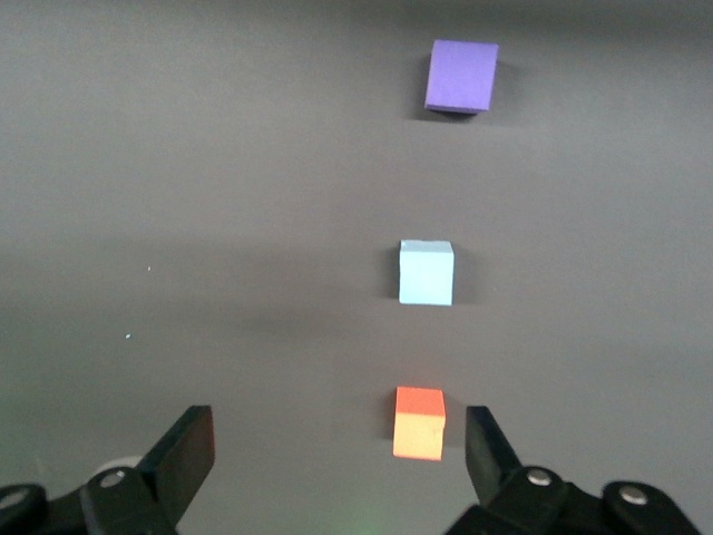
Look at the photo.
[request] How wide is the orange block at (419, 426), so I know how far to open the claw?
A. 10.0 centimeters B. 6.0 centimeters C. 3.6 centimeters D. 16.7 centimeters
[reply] B
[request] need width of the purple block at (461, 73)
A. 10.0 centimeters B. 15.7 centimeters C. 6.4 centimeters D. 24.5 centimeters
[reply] C
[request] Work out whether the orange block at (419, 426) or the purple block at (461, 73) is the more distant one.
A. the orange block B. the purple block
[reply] A
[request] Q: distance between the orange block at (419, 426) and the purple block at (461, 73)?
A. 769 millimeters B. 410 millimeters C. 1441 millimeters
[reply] B
